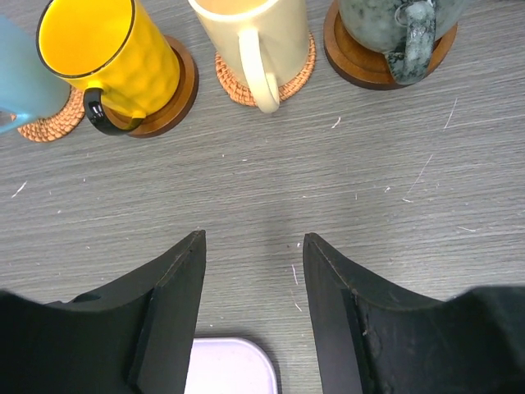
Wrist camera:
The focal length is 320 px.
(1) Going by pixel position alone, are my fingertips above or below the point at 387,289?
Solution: The fingertips appear above the point at 387,289 in the image.
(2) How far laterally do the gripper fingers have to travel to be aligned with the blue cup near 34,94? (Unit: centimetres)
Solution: Should be 21.2 centimetres left.
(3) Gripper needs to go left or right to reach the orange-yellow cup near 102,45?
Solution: Left, no doubt.
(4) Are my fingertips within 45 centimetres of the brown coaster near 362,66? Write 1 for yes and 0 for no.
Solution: 1
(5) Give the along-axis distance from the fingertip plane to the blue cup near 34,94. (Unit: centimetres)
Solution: It's 19.1 centimetres.
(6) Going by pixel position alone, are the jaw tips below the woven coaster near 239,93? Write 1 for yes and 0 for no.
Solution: 1.
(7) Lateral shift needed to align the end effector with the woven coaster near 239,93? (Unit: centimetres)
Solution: Best guess: 1.5 centimetres left.
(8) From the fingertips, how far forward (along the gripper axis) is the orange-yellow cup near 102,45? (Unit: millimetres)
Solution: About 216 millimetres along the axis.
